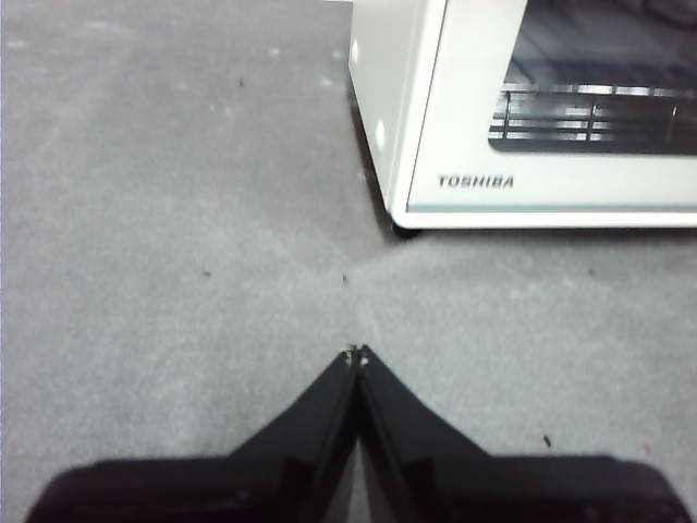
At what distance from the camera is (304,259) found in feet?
0.903

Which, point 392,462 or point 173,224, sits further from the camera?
point 173,224

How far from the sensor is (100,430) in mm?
193

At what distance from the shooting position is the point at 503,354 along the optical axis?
0.239 meters

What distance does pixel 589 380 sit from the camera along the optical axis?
0.761ft

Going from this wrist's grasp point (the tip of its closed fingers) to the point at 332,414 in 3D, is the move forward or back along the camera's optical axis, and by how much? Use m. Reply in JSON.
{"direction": "back", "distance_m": 0.031}

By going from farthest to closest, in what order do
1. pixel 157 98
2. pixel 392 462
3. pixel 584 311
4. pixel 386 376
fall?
pixel 157 98 > pixel 584 311 > pixel 386 376 > pixel 392 462

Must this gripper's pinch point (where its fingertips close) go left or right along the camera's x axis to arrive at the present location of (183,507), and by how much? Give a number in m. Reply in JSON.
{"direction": "left", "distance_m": 0.019}

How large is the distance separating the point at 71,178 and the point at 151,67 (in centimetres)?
17.7

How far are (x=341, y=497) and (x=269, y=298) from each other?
16.1cm

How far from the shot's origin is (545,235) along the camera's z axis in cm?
31.1

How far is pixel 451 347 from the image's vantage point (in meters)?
0.240

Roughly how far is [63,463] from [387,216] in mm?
209

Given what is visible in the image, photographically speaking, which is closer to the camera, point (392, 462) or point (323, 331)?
point (392, 462)

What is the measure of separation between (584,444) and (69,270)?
255 mm

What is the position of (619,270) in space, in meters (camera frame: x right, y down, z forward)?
(0.154, 0.005, 0.293)

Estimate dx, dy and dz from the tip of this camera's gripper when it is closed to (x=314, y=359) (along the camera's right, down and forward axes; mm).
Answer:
(-20, 15, 104)

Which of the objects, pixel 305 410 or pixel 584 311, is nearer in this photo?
pixel 305 410

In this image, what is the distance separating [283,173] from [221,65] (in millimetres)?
185

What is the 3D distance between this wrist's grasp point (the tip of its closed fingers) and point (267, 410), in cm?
9.6

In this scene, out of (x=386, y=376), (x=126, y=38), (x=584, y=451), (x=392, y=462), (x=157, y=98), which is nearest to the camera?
(x=392, y=462)

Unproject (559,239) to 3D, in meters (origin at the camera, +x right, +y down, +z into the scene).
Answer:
(0.127, -0.014, 0.310)

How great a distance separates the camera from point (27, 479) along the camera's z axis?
177 mm

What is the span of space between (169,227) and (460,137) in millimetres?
169

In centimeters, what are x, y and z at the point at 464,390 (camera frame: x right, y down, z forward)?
(4.8, 5.8, 22.2)

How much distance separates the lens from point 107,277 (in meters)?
0.252

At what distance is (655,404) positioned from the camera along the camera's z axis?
225 mm
